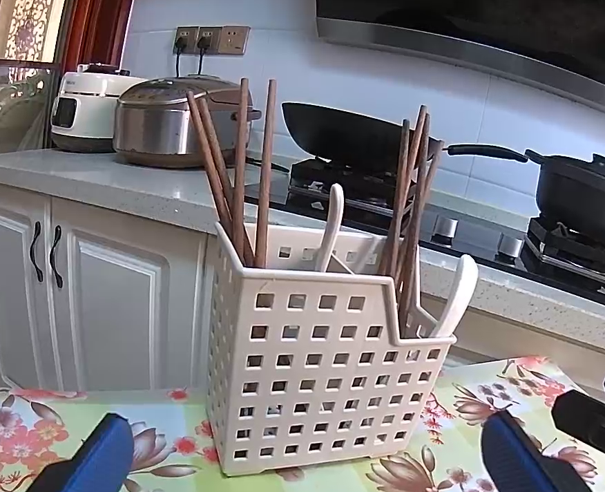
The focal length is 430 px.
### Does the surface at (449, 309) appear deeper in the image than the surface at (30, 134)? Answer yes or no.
No.

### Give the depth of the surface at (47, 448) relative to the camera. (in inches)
8.8in.

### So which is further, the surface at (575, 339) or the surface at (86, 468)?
The surface at (575, 339).

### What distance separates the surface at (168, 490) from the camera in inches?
8.7in.

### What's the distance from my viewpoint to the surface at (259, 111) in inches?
41.6in.

